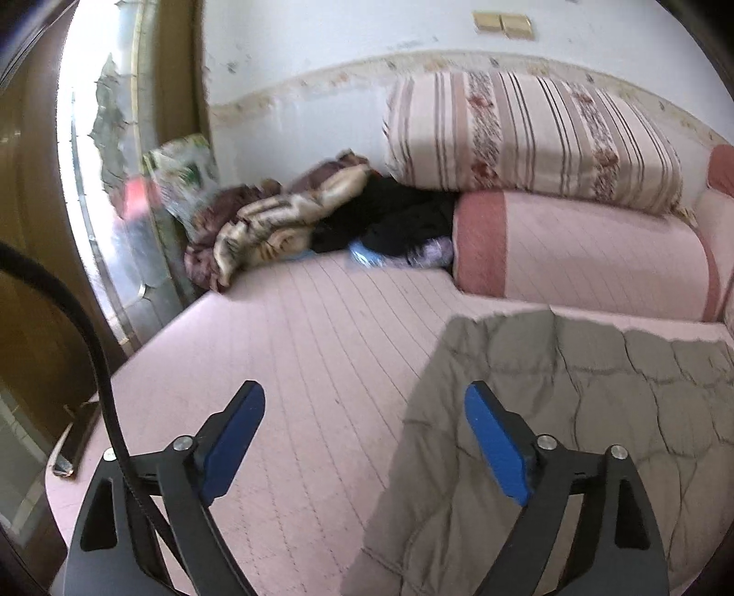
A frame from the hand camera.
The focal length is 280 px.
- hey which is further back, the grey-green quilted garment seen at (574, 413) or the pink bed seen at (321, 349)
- The pink bed is deeper.
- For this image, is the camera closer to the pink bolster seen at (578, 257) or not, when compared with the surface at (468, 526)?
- No
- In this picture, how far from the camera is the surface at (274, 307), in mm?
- 518 mm from the camera.
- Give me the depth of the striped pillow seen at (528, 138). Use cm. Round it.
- Close to 43 cm.
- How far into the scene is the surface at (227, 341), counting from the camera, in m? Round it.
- The camera is 0.44 m from the surface at (227, 341).
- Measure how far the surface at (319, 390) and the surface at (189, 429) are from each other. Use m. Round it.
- Around 0.19 m, point to point.
